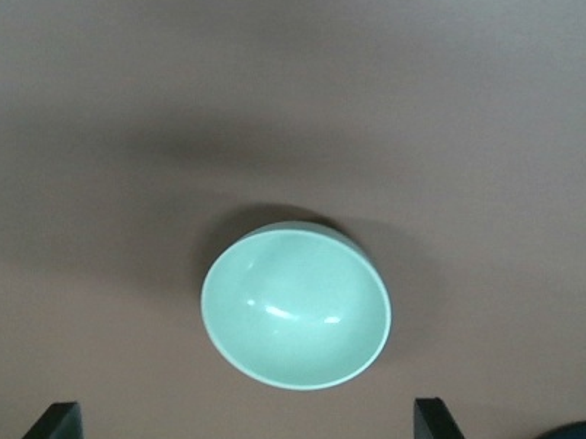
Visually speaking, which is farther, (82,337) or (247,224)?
(82,337)

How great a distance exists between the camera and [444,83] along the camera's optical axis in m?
0.372

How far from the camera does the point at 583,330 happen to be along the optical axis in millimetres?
436

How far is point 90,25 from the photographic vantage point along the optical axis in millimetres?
388

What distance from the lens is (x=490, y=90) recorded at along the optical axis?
1.214 ft

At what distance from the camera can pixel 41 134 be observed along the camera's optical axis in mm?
429

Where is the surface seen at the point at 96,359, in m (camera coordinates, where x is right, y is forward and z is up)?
(-0.181, 0.519, -0.129)

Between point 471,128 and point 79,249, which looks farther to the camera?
point 79,249

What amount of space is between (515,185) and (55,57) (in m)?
0.341

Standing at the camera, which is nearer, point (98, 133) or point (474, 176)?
point (474, 176)

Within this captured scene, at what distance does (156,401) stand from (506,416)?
0.313 m

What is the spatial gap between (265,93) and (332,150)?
0.204 ft

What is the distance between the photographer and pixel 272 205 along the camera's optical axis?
42.8 cm

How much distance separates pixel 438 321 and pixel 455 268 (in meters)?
0.051

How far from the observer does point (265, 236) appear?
0.423 metres

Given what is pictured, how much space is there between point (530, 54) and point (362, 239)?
0.565ft

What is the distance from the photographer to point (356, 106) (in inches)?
15.24

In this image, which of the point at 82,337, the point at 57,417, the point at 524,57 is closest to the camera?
the point at 57,417

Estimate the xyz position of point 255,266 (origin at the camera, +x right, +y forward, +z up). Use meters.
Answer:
(-0.029, 0.437, -0.036)

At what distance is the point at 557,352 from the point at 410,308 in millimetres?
121

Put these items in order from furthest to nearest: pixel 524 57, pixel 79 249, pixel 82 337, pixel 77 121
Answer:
pixel 82 337
pixel 79 249
pixel 77 121
pixel 524 57

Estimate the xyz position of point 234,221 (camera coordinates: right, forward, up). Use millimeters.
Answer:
(-45, 438, -1)

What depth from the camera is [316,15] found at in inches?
14.36
